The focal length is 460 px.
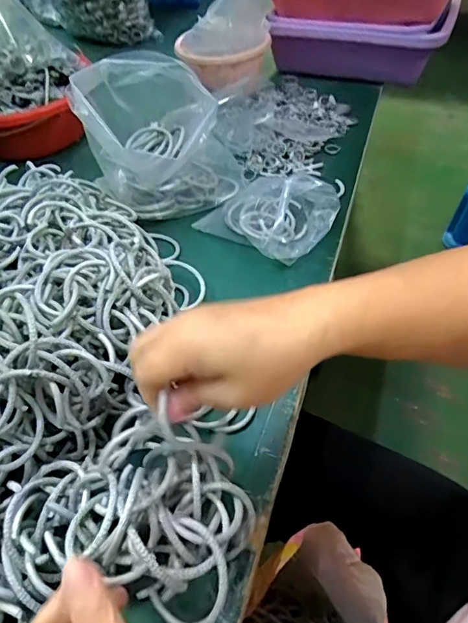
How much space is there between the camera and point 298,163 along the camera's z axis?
2.084 feet

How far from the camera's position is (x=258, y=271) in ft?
1.68

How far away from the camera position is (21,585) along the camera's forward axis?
0.911 feet

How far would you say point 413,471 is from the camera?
500 mm

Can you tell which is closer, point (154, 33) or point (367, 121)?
point (367, 121)

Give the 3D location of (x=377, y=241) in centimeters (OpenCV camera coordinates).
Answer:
(49.8, -24.2, 161.1)

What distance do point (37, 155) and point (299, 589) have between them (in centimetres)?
71.2

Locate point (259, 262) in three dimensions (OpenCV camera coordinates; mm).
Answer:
(29, -55, 524)

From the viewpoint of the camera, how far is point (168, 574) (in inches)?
10.56

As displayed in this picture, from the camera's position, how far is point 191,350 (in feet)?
0.83

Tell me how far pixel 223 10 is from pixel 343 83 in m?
0.22

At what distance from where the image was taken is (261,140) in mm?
659

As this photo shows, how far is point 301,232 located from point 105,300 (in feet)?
0.86

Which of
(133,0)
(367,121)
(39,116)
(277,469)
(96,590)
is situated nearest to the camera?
(96,590)

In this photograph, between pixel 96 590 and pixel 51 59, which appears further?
pixel 51 59

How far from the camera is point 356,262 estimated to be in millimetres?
1605

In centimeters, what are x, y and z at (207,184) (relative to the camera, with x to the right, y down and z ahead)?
(-3.4, -16.3, 59.7)

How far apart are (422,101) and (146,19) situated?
50.70 inches

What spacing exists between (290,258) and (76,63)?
0.48m

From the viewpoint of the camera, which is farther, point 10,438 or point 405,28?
point 405,28

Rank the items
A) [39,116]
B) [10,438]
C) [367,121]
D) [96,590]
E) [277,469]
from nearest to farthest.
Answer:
[96,590]
[10,438]
[277,469]
[39,116]
[367,121]

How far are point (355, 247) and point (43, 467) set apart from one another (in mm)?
1447

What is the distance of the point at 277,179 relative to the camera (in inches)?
24.16
